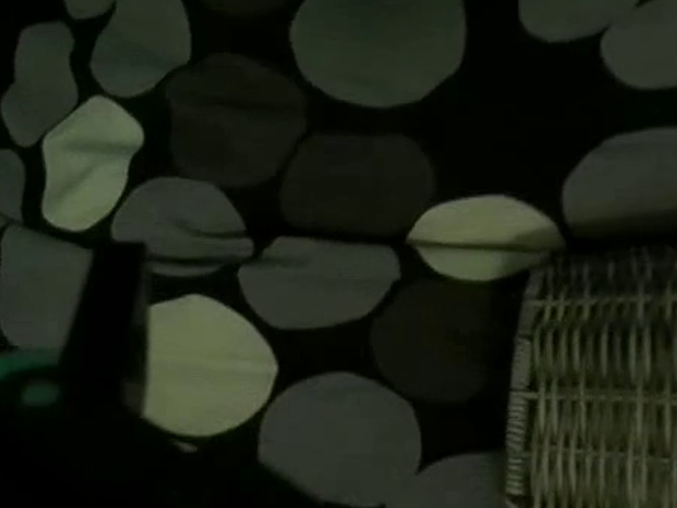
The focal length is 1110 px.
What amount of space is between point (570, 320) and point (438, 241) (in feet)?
0.374

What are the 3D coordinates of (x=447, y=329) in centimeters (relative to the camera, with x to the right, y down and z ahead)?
(5.9, 4.1, 62.7)

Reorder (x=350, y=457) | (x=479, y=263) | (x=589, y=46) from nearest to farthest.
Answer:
(x=589, y=46)
(x=479, y=263)
(x=350, y=457)

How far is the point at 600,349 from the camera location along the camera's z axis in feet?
1.621

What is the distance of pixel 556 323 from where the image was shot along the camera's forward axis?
0.512 meters

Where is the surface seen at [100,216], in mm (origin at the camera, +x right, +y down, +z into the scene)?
(-136, -21, 623)

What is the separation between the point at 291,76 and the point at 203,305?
14.4 centimetres

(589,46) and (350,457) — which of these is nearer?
(589,46)

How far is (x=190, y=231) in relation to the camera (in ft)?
2.010

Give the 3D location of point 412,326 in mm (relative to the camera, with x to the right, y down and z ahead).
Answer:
(40, 40, 628)

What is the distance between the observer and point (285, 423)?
0.658 m

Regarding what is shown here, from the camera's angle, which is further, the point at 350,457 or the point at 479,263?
the point at 350,457

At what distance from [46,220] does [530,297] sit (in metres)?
0.290

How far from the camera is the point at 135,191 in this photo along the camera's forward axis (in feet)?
2.015

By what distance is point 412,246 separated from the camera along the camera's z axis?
608mm

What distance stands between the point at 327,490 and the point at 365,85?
0.251 metres

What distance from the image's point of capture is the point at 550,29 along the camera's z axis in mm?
543

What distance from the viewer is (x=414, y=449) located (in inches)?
25.97

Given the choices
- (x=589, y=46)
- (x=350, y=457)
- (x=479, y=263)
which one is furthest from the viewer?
(x=350, y=457)

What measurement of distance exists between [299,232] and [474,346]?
11.7cm

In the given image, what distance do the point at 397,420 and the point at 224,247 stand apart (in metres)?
0.143

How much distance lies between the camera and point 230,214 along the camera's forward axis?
60.6cm
